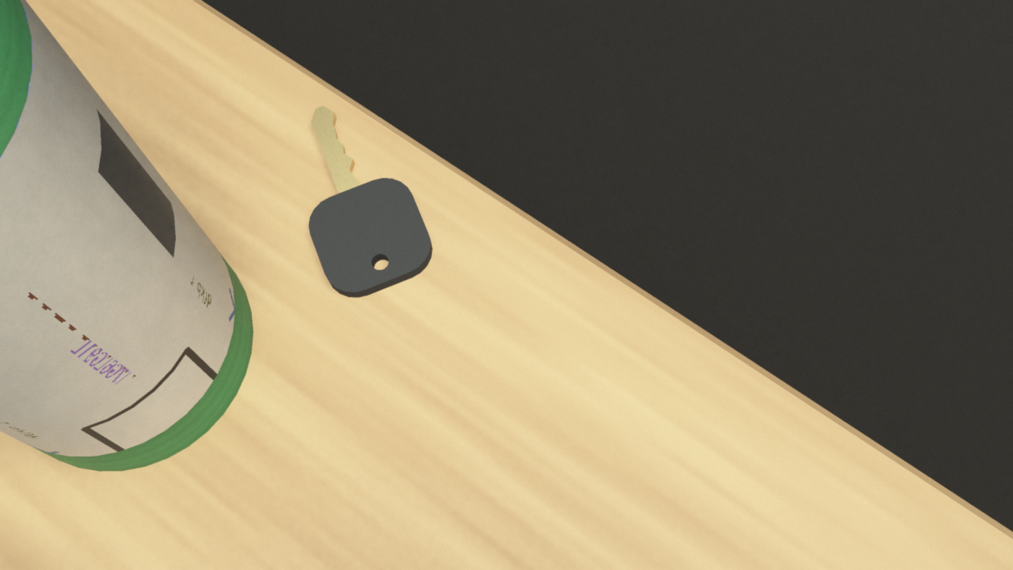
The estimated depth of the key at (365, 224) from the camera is 26.6 cm.
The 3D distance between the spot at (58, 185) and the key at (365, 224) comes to 10.4 cm.
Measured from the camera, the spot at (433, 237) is 26.8 cm away.
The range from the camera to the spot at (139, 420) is 22.9 cm.
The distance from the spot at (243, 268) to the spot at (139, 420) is 5.2 cm.
